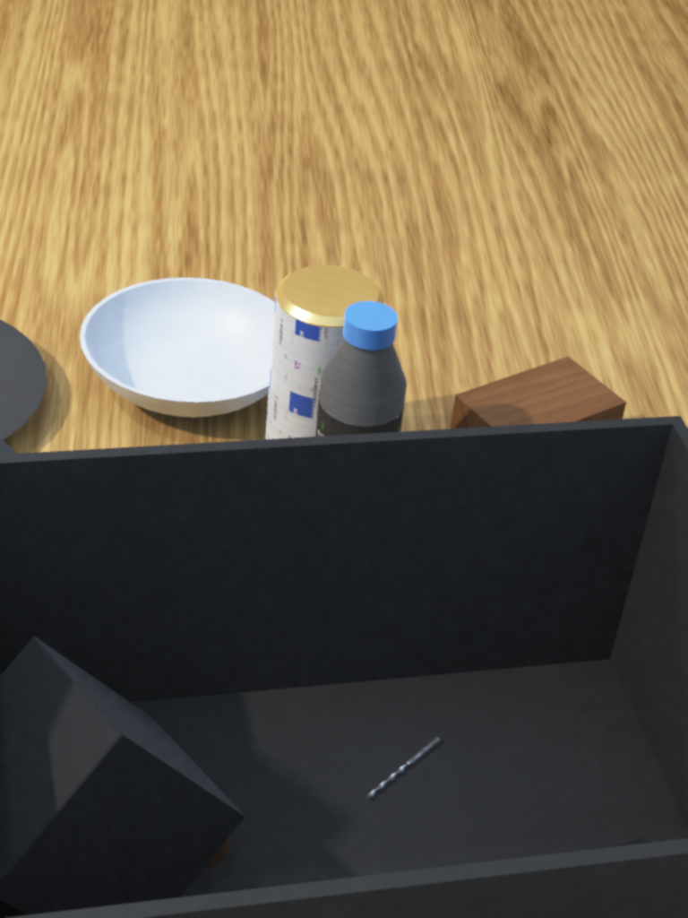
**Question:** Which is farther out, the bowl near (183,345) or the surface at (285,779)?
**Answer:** bowl near (183,345)

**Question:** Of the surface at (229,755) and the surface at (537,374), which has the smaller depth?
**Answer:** surface at (229,755)

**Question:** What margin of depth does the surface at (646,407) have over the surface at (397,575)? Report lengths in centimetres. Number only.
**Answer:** 27.8

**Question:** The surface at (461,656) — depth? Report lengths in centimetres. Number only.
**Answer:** 87.4

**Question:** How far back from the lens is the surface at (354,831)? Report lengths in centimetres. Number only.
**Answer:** 79.0

